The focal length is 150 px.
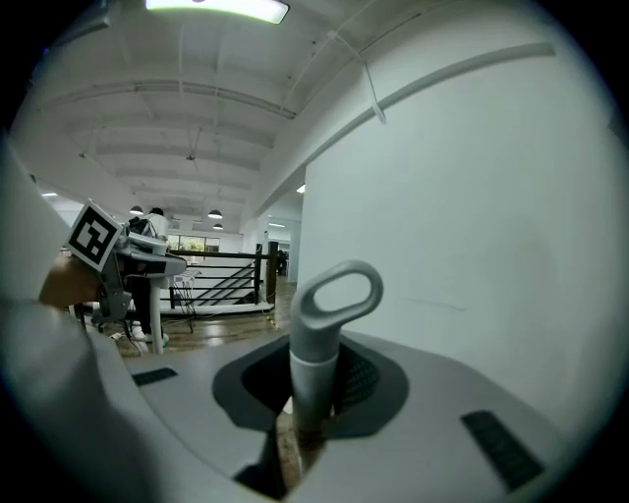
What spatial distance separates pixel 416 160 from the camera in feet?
1.976

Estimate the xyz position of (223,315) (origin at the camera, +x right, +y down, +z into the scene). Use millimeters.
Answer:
(-1484, 987, 2067)

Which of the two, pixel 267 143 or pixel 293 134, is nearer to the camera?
pixel 293 134

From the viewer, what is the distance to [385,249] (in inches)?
30.15

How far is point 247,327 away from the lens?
1840mm

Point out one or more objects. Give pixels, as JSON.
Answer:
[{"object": "broom", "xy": [317, 344]}]

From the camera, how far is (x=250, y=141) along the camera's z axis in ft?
8.519

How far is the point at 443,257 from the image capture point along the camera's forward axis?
51.7cm

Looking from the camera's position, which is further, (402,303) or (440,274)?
(402,303)

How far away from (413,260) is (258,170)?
4764 millimetres

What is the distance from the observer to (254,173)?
421.3 centimetres

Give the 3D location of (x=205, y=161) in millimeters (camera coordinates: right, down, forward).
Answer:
(-3154, -2672, 3269)

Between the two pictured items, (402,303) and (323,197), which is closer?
(402,303)

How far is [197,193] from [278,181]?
5.148 meters

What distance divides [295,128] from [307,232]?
178.3 cm

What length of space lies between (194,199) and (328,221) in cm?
655.8

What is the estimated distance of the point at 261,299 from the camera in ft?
9.531

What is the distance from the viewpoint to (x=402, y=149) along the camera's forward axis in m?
0.660
